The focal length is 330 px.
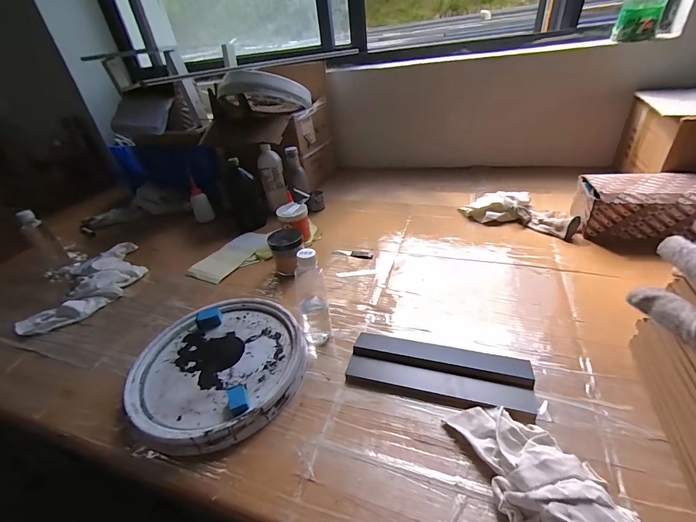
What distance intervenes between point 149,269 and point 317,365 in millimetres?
604

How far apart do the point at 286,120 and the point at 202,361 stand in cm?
80.4

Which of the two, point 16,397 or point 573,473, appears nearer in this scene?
point 573,473

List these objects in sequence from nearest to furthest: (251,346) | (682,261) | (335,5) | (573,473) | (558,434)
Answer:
(682,261) < (573,473) < (558,434) < (251,346) < (335,5)

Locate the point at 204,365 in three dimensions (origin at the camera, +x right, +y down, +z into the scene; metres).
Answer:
(-0.255, 0.186, 0.585)

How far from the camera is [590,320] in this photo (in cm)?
60.6

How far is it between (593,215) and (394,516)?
0.786 meters

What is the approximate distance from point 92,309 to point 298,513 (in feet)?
2.233

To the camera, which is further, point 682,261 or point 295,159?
point 295,159

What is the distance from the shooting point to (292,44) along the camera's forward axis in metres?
1.345

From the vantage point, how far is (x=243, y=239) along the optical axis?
0.960m

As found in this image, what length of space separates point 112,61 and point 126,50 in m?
0.475

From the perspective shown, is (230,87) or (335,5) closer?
(230,87)

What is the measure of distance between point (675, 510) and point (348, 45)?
1.563 meters

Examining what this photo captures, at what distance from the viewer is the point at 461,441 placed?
0.451 m

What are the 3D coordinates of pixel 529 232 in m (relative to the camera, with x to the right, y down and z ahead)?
(0.484, -0.076, 0.875)

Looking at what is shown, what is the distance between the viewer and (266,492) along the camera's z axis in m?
0.432

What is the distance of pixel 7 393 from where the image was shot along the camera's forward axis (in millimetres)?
656

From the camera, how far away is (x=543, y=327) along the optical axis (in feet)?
1.989

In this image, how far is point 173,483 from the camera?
46.0 centimetres

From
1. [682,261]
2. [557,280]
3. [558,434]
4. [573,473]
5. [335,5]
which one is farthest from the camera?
[335,5]

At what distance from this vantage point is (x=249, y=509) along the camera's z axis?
420 millimetres

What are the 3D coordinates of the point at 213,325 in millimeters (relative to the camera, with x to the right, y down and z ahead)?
(-268, 128, 655)
